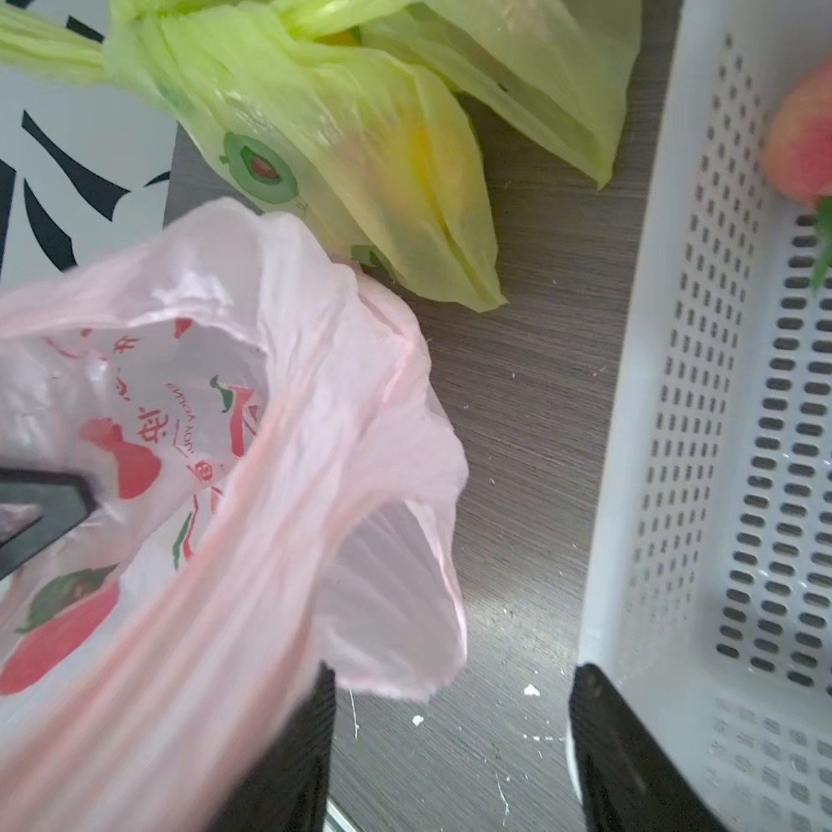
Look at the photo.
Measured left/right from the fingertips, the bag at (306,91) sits 0.074 meters to the left.
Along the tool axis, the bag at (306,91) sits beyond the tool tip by 0.189 meters.
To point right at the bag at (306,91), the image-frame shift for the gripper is up.
